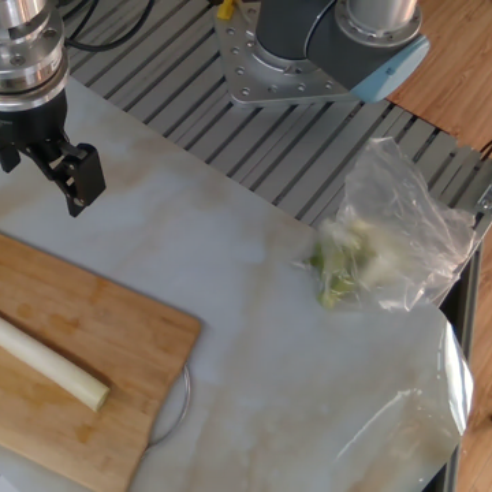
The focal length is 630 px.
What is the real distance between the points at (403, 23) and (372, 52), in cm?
5.2
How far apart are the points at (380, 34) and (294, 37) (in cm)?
14.9
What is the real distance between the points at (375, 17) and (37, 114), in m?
0.51
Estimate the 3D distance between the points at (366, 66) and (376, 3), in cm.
9.9
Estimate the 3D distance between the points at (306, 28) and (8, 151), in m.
0.50
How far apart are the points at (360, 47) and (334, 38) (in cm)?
5.1
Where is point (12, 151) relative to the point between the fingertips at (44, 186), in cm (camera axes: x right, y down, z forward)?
-3.2, -3.6, -0.3
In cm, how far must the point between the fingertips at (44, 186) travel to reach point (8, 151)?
5.0
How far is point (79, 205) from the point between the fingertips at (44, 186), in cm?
6.2
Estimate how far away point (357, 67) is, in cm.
87.2
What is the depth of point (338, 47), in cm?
87.5
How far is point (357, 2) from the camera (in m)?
0.80
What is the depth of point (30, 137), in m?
0.53
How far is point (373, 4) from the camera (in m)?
0.79
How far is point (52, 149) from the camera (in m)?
0.55
